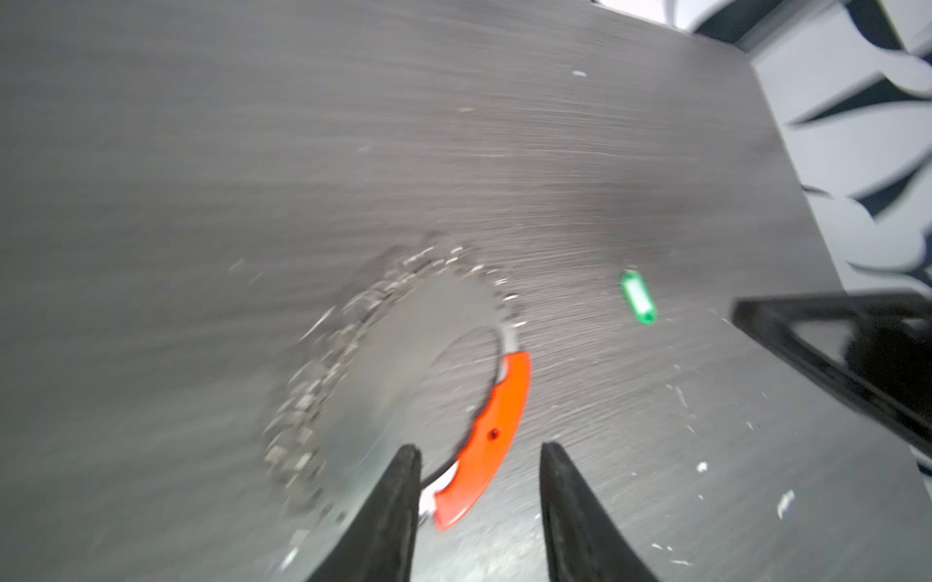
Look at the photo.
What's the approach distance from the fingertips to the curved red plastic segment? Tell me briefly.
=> 8.3 centimetres.
